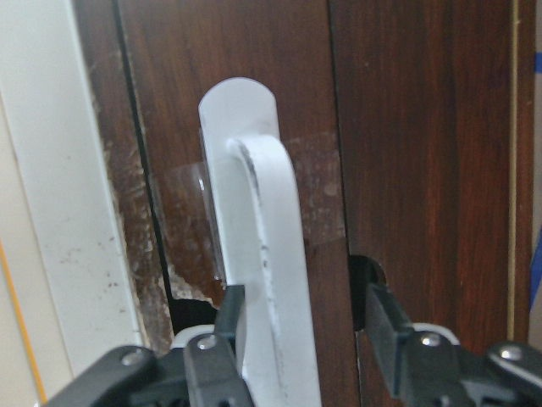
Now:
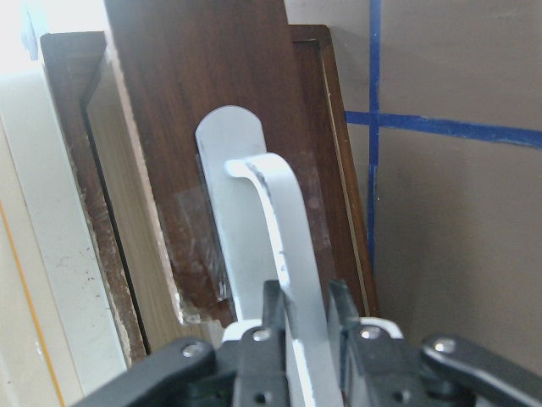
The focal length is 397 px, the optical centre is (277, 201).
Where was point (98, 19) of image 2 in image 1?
out of view
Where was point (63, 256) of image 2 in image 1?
[73, 247]
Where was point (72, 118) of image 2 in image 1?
[97, 19]
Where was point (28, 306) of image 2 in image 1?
[15, 318]
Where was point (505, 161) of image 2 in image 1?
out of view
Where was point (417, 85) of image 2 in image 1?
out of view
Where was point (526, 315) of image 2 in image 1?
out of view
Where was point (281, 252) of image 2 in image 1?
moved
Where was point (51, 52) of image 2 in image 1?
out of view
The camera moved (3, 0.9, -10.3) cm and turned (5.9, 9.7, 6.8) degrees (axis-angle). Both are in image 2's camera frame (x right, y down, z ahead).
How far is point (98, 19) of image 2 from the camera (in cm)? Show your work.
In image 1: out of view, so can't triangulate
Depth by eye ~ 13.5 cm
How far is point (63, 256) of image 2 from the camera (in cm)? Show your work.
In image 1: (73, 247)
Lens distortion: small
Corrected for the turn = (73, 247) rotated by (-5.9, -9.7, -6.8) degrees = (-16, 328)
Disparity in x = -16 - 63 = -79 px
Pixels from centre = -16 - 277 = -293 px
Depth = (focal length * move right - pixels from centre * move ahead) / disparity = (397 * 3 - (-293) * (-10.3)) / (-79) = (1191 - 3017.9) / (-79) = -1826.9 / (-79) = 23.1 cm
